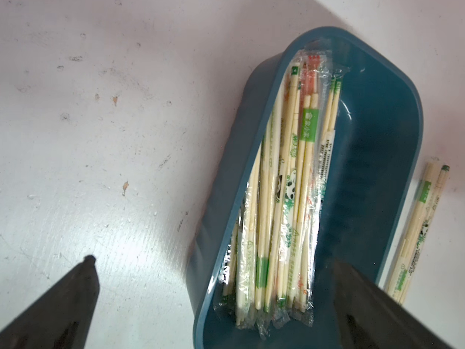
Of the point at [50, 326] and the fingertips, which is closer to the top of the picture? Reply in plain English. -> The fingertips are nearer the top of the picture than the point at [50, 326].
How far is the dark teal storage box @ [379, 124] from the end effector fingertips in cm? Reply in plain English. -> It measures 23.4 centimeters.
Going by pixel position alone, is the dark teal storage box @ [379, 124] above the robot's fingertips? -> Yes.
